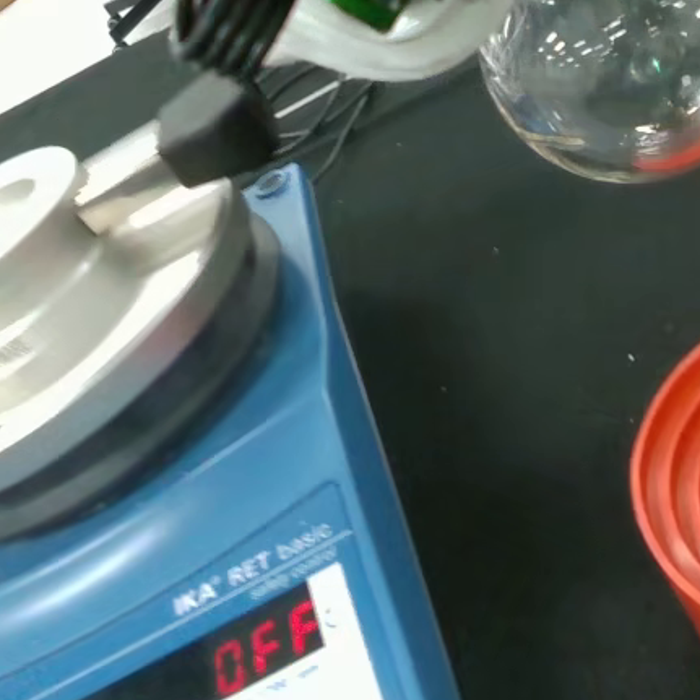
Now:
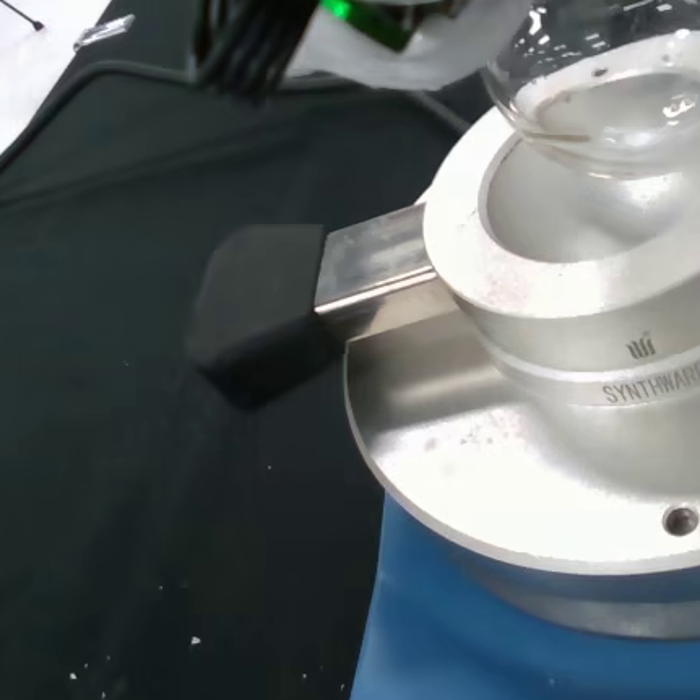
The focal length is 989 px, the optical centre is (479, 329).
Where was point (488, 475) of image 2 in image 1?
out of view
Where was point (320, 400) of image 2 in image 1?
out of view
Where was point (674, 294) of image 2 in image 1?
out of view
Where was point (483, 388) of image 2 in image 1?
out of view
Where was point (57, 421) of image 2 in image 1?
out of view
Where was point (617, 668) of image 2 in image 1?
[6, 560]
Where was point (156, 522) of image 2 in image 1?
out of view
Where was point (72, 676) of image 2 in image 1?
out of view
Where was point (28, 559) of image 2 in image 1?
out of view
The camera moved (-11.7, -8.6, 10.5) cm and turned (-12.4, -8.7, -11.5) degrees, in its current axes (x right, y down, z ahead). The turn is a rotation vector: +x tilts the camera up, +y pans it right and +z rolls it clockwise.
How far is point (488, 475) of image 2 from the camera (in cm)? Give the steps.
Match in image 1: out of view, so can't triangulate
Estimated depth ≈ 19.3 cm
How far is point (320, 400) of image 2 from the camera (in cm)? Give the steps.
Match in image 1: out of view, so can't triangulate
Estimated depth ≈ 36.9 cm
